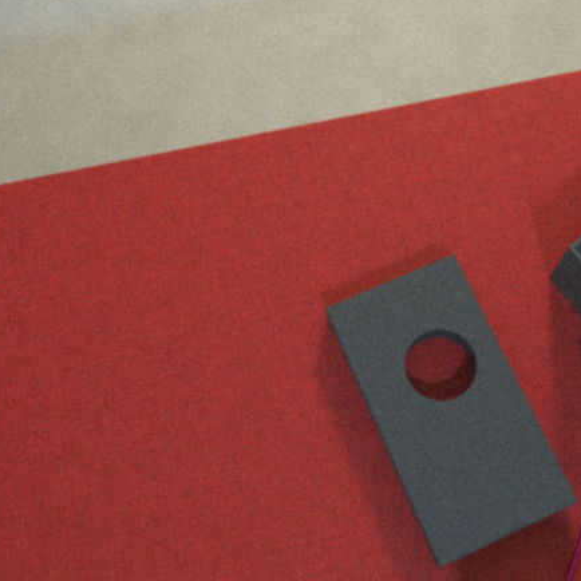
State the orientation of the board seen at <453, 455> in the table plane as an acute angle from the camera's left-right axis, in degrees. Approx. 68°.
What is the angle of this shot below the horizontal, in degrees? Approx. 72°.
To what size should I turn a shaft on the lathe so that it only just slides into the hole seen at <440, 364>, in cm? Approx. 3.7 centimetres.
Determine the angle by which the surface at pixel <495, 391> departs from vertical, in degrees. Approx. 90°.
